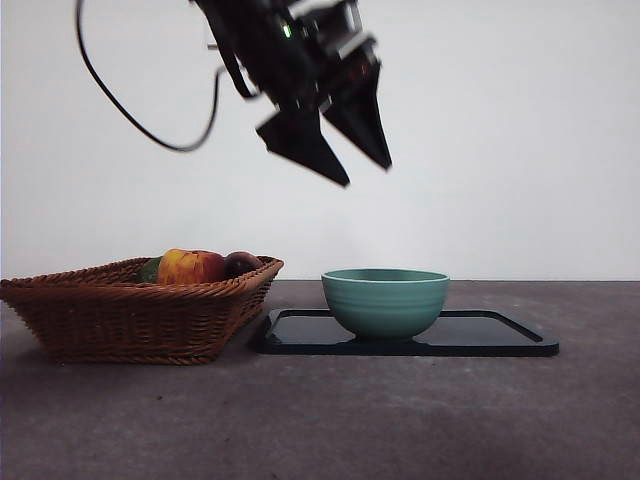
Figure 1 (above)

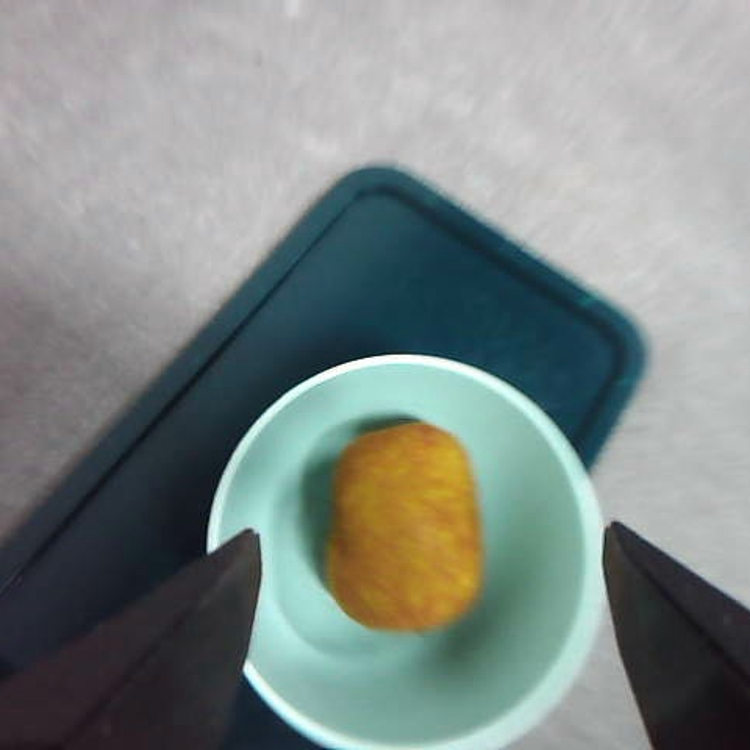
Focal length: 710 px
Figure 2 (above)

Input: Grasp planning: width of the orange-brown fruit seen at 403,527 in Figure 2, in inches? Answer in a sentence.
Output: Measured across, the orange-brown fruit seen at 403,527 in Figure 2 comes to 2.0 inches.
